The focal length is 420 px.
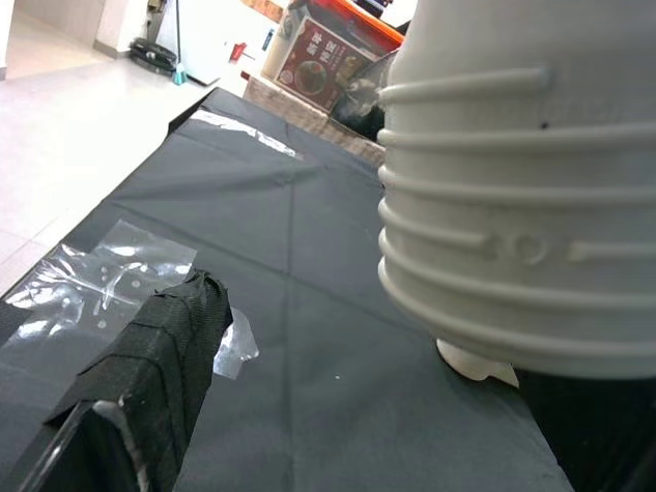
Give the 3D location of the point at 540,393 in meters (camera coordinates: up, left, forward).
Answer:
(-0.027, -0.039, 0.076)

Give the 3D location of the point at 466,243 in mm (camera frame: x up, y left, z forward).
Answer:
(0, -23, 70)

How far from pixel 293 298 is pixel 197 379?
0.846ft

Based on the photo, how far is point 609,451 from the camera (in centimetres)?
6.3

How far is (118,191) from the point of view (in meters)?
0.34

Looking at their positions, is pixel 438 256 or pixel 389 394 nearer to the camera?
pixel 438 256

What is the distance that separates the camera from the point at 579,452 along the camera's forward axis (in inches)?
2.72

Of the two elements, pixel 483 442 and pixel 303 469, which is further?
pixel 483 442

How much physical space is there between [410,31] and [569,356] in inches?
2.59

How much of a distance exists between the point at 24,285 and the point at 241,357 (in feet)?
0.40

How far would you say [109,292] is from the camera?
0.25 metres

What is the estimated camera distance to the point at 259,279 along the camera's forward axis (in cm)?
33.8

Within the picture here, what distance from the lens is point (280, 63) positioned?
122.3cm

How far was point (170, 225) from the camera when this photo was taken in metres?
0.34

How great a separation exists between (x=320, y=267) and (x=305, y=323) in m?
0.10

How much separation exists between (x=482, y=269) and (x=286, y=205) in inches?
17.00

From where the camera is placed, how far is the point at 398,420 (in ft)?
0.91

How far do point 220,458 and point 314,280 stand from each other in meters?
0.20

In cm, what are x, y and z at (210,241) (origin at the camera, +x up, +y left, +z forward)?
(0.3, 9.6, 35.0)

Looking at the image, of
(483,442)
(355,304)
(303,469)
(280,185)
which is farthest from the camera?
(280,185)

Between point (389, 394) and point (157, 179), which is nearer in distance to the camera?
point (389, 394)

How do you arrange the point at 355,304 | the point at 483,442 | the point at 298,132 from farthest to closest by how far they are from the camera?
the point at 298,132, the point at 355,304, the point at 483,442

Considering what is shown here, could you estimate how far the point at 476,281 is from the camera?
7.1 centimetres
